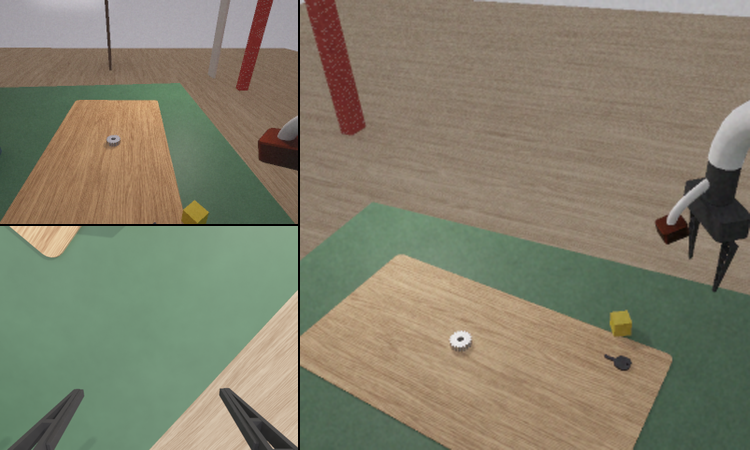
Give the depth of the spot at column 175, row 322 relative to the camera. 7.4 in
Give the depth of the spot at column 78, row 312 relative to the camera. 7.2 in
Give the depth of the spot at column 2, row 438 relative to the camera. 8.9 in
Give the depth of the spot at column 87, row 261 relative to the camera. 6.7 in
Give the depth of the spot at column 21, row 382 relative to the camera. 8.0 in
Give the depth of the spot at column 107, row 312 relative to the camera. 7.2 in
What's the z-distance of the spot at column 223, row 266 from the camera? 6.8 in
Say how far the spot at column 2, row 438 is from the spot at column 175, row 322. 9.5 in
